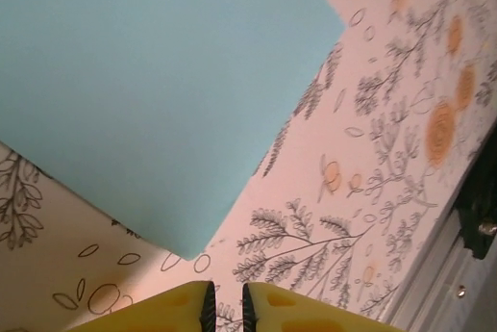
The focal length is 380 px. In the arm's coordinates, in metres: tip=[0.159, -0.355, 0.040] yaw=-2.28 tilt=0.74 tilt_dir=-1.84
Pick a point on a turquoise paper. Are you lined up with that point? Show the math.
Turquoise paper: at (140, 60)
Where the gripper would land if it went straight down: (175, 266)
Offset right in the image ≈ -0.009 m
Offset up in the image ≈ 0.060 m
Image right, in the arm's axes = (cos(yaw), sin(yaw)) = (cos(-2.28), sin(-2.28)) = (-0.651, -0.759)
Image up, in the arm's axes = (-sin(yaw), cos(yaw)) = (0.759, -0.651)
Move = offset right × image right + offset up × image up = -0.009 × (-0.651, -0.759) + 0.060 × (0.759, -0.651) = (0.051, -0.032) m
Target = tip + move = (0.159, -0.355) + (0.051, -0.032) = (0.210, -0.387) m
Distance to move = √(0.051² + (-0.032)²) = 0.060 m
Lined up (within 0.02 m)? 0.060 ≥ 0.02, so no
